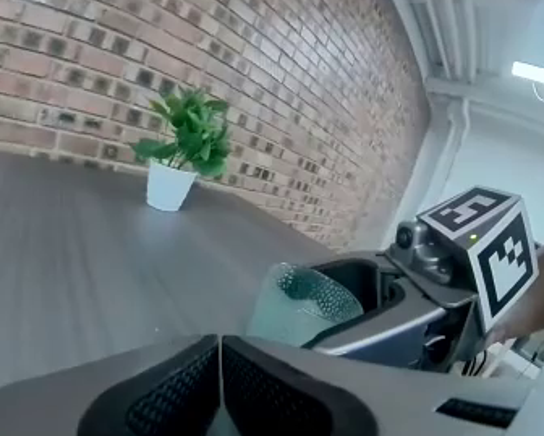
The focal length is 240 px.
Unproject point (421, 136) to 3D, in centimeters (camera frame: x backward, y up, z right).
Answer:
(-288.7, 99.5, 192.5)

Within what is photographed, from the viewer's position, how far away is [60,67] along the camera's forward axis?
40.4 cm

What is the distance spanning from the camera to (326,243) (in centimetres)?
195.6

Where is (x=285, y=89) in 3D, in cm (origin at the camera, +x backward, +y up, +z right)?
(-98.8, 54.8, 7.3)

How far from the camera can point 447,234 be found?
0.519 feet

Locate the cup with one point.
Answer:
(300, 302)

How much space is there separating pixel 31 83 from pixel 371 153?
2.050 m

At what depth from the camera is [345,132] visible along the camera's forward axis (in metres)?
1.480

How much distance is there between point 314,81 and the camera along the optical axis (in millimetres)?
1099

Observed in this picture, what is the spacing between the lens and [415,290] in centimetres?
16.0

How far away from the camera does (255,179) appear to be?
1079 mm

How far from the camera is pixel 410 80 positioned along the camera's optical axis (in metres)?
1.996

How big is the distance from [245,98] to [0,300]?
0.915m

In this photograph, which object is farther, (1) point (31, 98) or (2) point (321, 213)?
(2) point (321, 213)

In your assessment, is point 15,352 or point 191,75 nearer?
point 15,352

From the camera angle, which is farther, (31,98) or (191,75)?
(191,75)

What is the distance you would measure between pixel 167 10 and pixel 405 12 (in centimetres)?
194.4

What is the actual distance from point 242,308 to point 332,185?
1439 mm
